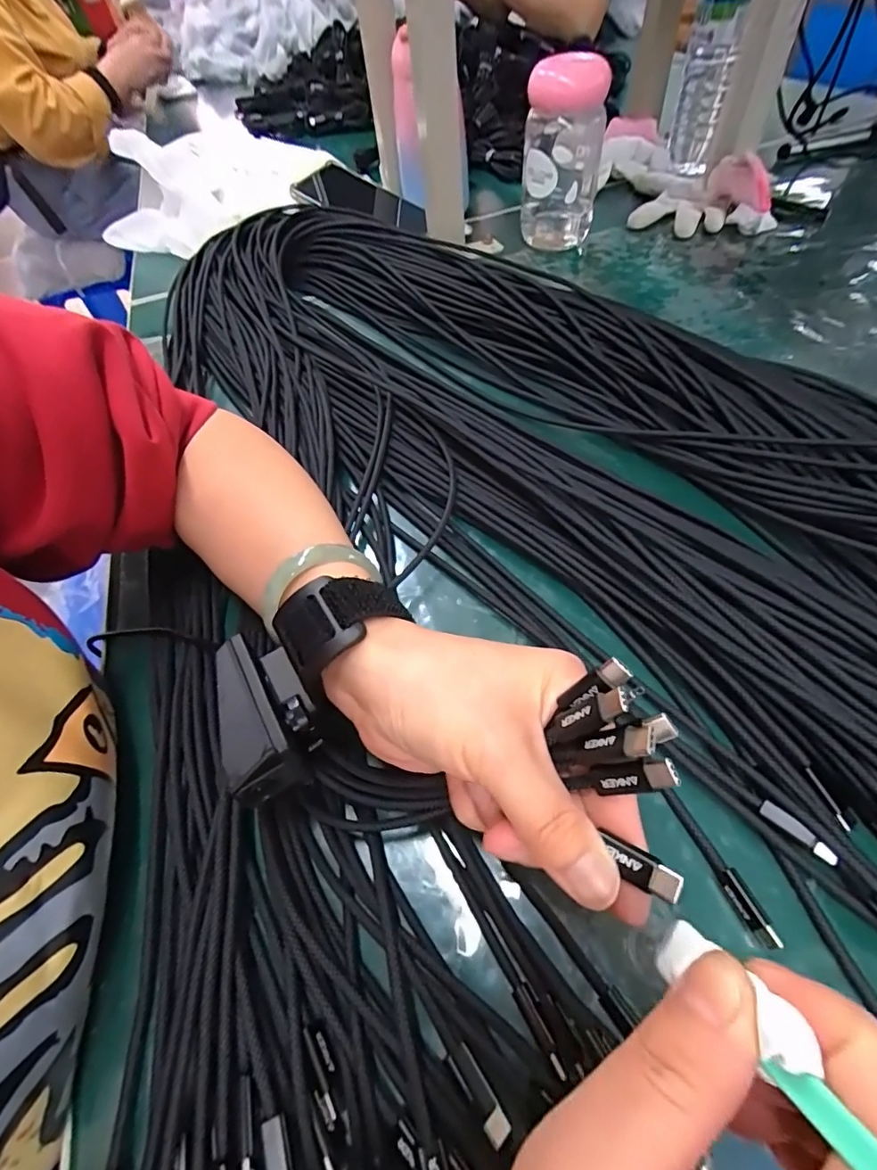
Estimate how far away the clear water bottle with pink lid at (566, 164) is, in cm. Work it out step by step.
Edges: (573, 51), (549, 252)
Actual size: about 19.0 cm
Apparent size = sqrt((573 - 549)^2 + (252 - 51)^2) = 202 px
Focal length: about 500 px
Distance from the camera = focal length * actual size / apparent size = 500 * 19.0 / 202 = 47.0 cm
